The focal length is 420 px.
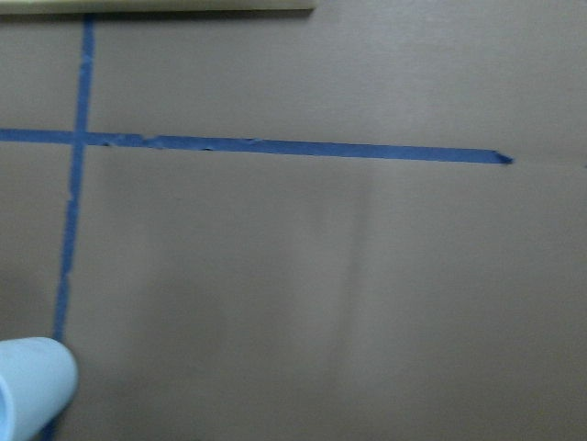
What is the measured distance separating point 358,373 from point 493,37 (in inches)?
10.53

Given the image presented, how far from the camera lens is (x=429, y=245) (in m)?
0.309

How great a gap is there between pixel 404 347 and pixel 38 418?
242 mm

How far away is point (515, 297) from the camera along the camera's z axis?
0.305 metres

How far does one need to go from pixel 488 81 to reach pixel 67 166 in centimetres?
32.2

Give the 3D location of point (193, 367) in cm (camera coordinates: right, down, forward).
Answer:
(-7.5, 10.8, 31.1)

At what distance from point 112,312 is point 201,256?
7.8 cm

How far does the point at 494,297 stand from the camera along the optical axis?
0.306 metres

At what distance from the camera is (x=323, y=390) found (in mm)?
307

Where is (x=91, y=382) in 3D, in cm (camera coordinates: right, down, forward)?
(-15.0, 12.1, 31.3)

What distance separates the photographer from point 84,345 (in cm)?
31.5

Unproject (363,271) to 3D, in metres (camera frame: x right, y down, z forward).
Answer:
(0.050, 0.038, 0.310)

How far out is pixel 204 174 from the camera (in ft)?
1.043

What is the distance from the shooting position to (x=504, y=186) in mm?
310

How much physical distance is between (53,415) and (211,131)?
0.225 metres

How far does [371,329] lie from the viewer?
0.308m

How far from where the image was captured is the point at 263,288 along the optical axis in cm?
31.2

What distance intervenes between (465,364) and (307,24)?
0.906 ft
